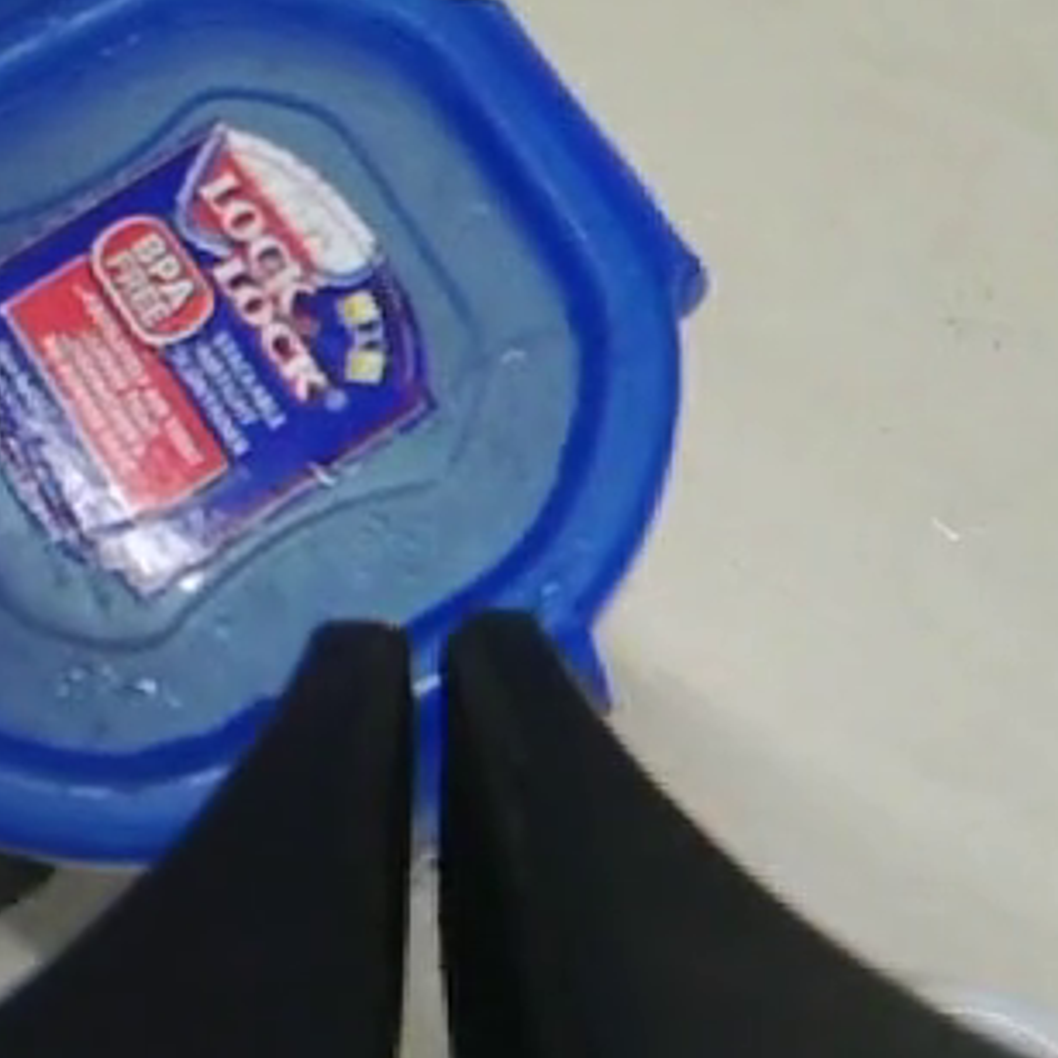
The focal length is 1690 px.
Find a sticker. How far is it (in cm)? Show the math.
Pixel: (177, 363)
Opposite edges: (4, 473), (373, 237)
Size in pixels = √((373 − 4)² + (473 − 237)²) = 438 px
True size ≈ 3.6 cm
Distance = focal length × true size / size in pixels = 1690 × 3.6 / 438 = 13.9 cm
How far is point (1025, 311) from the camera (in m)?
0.313
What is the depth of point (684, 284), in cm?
14.1
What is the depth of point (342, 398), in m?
0.136
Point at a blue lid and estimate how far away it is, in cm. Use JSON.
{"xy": [208, 301], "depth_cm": 14.1}
